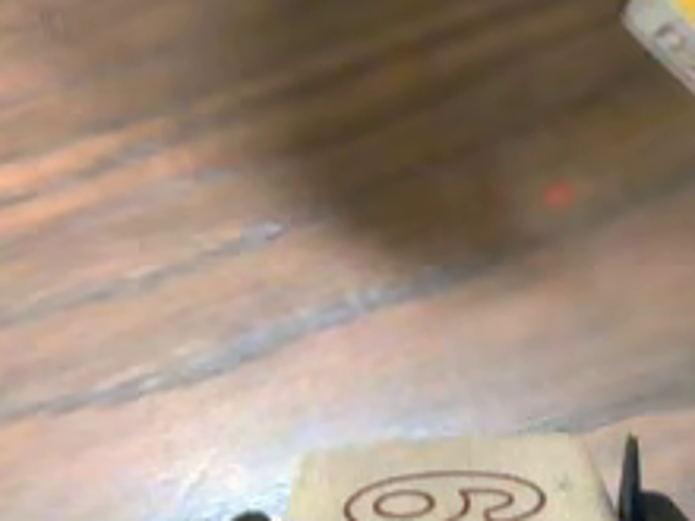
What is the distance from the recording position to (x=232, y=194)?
0.16m

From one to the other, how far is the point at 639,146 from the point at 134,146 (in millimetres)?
79

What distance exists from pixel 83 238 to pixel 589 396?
3.31 inches

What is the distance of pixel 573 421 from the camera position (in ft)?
0.54

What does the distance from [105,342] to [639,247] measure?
86 mm

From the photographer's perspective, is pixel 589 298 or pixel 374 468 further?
pixel 589 298

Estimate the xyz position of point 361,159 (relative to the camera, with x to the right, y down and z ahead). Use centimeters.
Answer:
(0.3, -1.6, 16.1)

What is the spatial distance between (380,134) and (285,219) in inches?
0.79

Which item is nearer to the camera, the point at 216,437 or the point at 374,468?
the point at 374,468

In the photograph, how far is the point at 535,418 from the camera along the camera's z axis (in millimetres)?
163

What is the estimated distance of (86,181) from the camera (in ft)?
0.54

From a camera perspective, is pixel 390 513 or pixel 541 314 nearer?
pixel 390 513

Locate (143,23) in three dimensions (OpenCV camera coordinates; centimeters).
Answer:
(-3.1, -3.7, 16.1)

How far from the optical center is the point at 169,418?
168 millimetres

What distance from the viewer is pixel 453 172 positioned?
0.16 m

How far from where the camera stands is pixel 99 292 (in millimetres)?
166

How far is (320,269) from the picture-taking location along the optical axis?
16.3cm

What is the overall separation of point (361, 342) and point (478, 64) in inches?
1.87

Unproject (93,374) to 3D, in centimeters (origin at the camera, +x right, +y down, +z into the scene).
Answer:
(-4.0, 1.8, 16.8)

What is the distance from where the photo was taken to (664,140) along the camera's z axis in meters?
0.16
